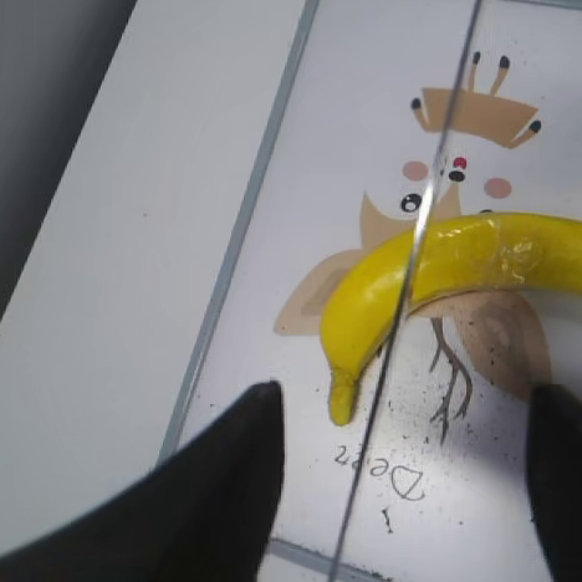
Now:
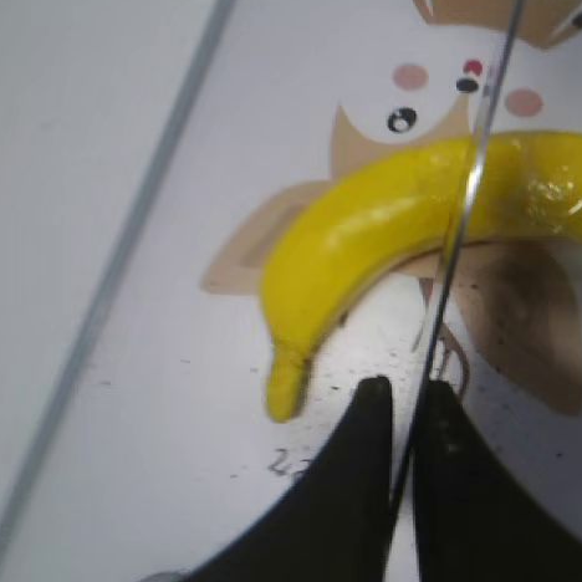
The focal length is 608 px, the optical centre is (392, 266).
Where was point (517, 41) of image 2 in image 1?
[490, 143]
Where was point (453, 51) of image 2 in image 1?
[445, 151]
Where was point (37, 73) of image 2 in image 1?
[141, 180]
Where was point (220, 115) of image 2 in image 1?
[280, 205]
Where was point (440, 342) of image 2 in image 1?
[449, 364]
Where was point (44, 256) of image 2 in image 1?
[155, 315]
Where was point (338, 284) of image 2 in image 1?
[375, 326]
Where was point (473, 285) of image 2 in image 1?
[470, 322]
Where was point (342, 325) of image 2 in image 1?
[379, 354]
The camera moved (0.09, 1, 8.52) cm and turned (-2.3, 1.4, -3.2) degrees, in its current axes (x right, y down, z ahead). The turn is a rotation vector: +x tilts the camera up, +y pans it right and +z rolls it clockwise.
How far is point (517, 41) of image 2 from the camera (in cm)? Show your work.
Match in image 1: (490, 143)
Lens distortion: small
Without the rotation = (490, 143) rotated by (2.3, -1.4, 3.2) degrees = (483, 123)
Parallax in y = 123 − 41 = 82 px
Pixels from centre = 123 − 266 = -143 px
Depth = (focal length × move down − pixels from centre × move ahead) / parallax = (608 × 1 − (-143) × 8.52) / 82 = (608 − (-1218.36)) / 82 = 1826.36 / 82 = 22.3 cm
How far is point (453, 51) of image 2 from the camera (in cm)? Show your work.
Match in image 1: (445, 151)
Lens distortion: small
Without the rotation = (445, 151) rotated by (2.3, -1.4, 3.2) degrees = (438, 129)
Parallax in y = 129 − 51 = 78 px
Pixels from centre = 129 − 266 = -137 px
Depth = (focal length × move down − pixels from centre × move ahead) / parallax = (608 × 1 − (-137) × 8.52) / 78 = (608 − (-1167.24)) / 78 = 1775.24 / 78 = 22.8 cm
